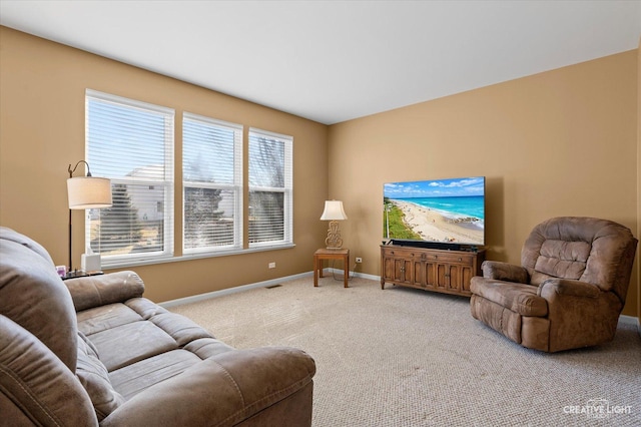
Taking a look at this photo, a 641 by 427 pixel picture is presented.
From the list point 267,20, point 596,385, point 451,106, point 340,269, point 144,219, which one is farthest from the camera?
point 340,269

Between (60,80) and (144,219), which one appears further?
(144,219)

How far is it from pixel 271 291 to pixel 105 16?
11.8ft

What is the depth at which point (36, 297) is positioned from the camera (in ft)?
2.65

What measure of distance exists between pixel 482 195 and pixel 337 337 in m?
2.53

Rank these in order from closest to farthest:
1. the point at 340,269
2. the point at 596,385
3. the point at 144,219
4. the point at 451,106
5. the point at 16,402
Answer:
the point at 16,402, the point at 596,385, the point at 144,219, the point at 451,106, the point at 340,269

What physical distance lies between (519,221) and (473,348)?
6.61 feet

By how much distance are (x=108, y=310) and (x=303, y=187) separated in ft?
12.5

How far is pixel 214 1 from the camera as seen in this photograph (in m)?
2.49

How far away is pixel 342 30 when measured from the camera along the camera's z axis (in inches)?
114

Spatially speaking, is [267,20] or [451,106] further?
[451,106]

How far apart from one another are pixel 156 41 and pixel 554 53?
4.05 meters

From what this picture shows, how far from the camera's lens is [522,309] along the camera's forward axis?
8.66 feet

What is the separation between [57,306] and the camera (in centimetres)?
85

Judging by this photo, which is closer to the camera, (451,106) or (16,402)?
(16,402)

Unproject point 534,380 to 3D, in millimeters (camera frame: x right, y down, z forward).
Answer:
(1496, 1167, 2223)

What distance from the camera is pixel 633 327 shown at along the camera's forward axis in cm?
320

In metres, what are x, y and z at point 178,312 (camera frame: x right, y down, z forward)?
(-1.65, 1.15, 3.70)

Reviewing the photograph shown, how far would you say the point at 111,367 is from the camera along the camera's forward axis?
145cm

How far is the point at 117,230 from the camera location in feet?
11.6

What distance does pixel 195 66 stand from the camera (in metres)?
3.60

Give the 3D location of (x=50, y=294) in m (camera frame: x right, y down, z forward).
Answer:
(-0.72, 0.22, 0.85)

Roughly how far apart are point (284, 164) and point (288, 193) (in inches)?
19.4
